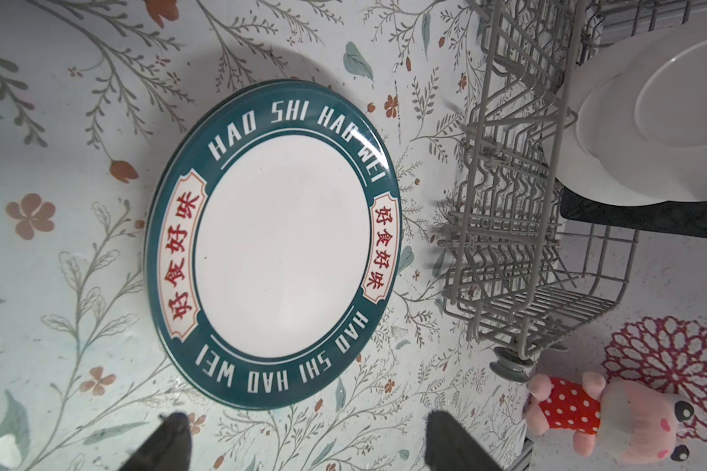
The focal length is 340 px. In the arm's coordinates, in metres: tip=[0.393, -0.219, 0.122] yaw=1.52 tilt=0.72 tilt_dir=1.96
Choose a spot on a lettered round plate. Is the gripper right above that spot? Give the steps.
Lettered round plate: at (275, 218)
Where the gripper would land: (198, 315)
Offset right in the picture ≈ 0.049 m
Offset up in the picture ≈ 0.041 m
Picture right, in the arm's axes = (cos(yaw), sin(yaw)) = (cos(1.52), sin(1.52)) = (0.051, 0.999)
Picture up, in the arm's axes = (-sin(yaw), cos(yaw)) = (-0.999, 0.051)
Move = offset right * picture right + offset up * picture up = 0.049 * (0.051, 0.999) + 0.041 * (-0.999, 0.051) = (-0.038, 0.051) m
Target = tip + move = (0.393, -0.219) + (-0.038, 0.051) = (0.355, -0.168) m
Length of the move = sqrt((-0.038)^2 + 0.051^2) = 0.064 m
Lined up (within 0.02 m)? 0.064 >= 0.02, so no
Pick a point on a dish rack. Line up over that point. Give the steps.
Dish rack: at (540, 4)
Where the gripper would land: (198, 315)
Offset right in the picture ≈ 0.373 m
Offset up in the picture ≈ 0.225 m
Picture right, in the arm's axes = (cos(yaw), sin(yaw)) = (cos(1.52), sin(1.52)) = (0.051, 0.999)
Picture up, in the arm's axes = (-sin(yaw), cos(yaw)) = (-0.999, 0.051)
Move = offset right * picture right + offset up * picture up = 0.373 * (0.051, 0.999) + 0.225 * (-0.999, 0.051) = (-0.206, 0.384) m
Target = tip + move = (0.393, -0.219) + (-0.206, 0.384) = (0.187, 0.165) m
Length of the move = sqrt((-0.206)^2 + 0.384^2) = 0.436 m
Lined up before the move (within 0.02 m)? 0.436 >= 0.02, so no
